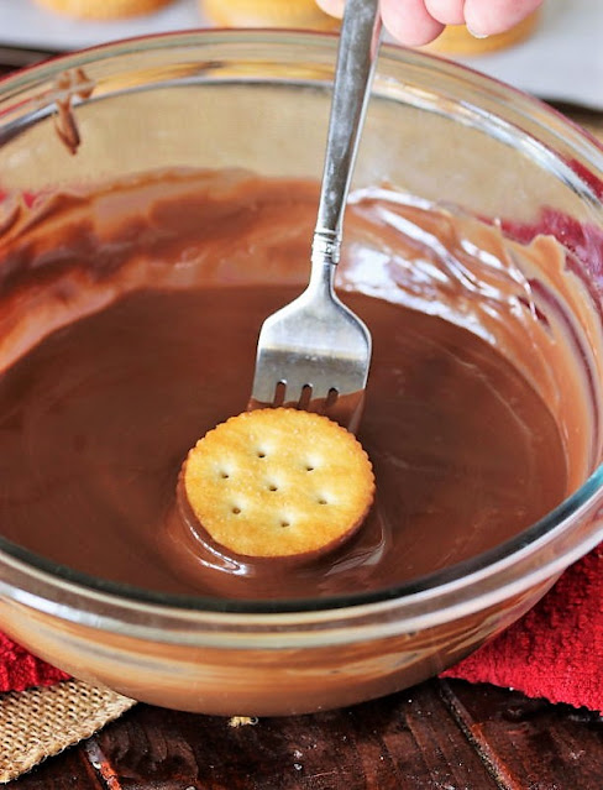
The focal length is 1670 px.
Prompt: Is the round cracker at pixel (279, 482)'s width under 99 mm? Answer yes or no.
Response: Yes

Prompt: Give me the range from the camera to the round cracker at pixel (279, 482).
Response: 414 mm or so.

